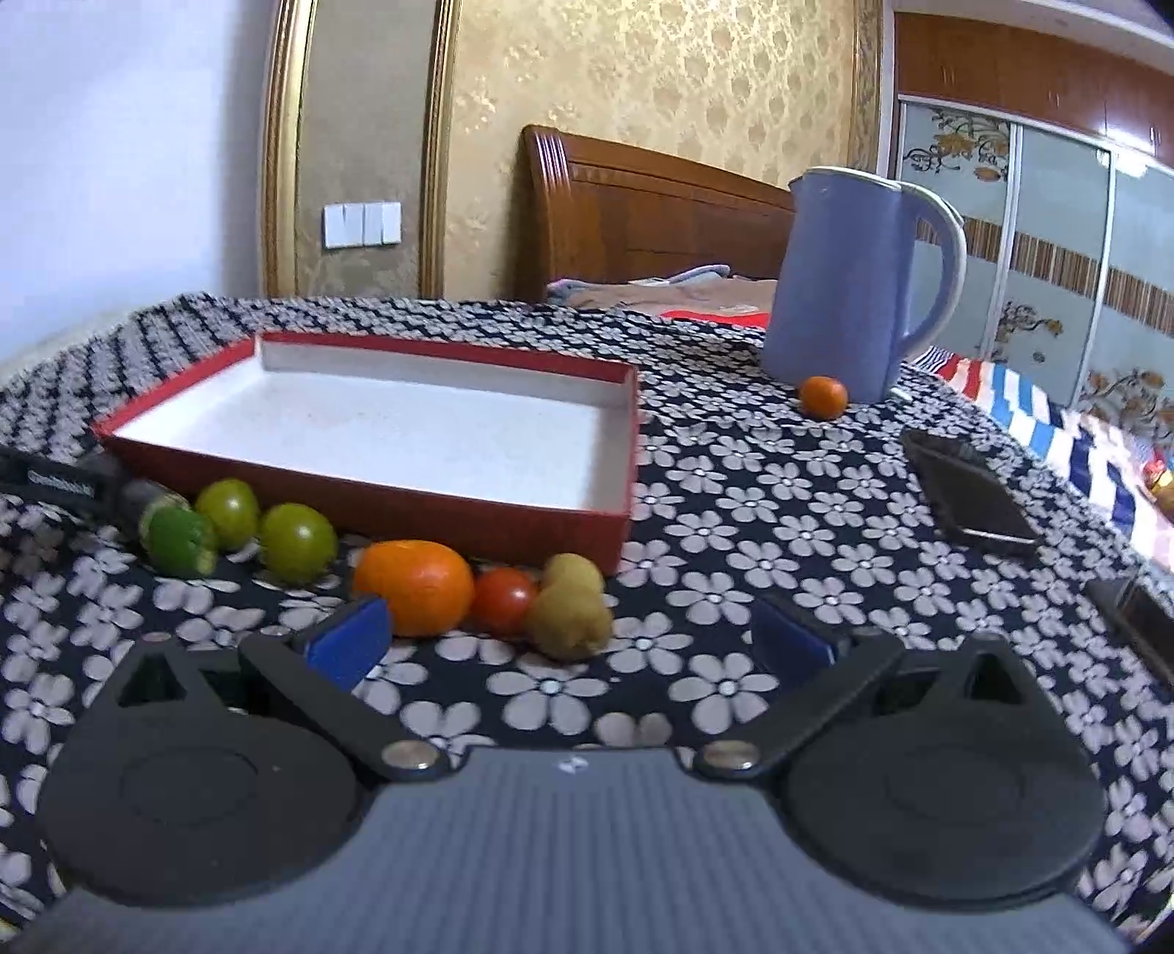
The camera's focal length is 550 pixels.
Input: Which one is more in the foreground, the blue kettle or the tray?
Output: The tray
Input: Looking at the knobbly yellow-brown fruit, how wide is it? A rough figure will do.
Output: 0.03m
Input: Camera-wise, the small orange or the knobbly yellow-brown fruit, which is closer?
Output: The knobbly yellow-brown fruit
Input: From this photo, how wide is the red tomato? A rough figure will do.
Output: 0.02m
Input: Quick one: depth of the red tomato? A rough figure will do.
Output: 0.20m
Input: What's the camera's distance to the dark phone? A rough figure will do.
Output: 0.32m
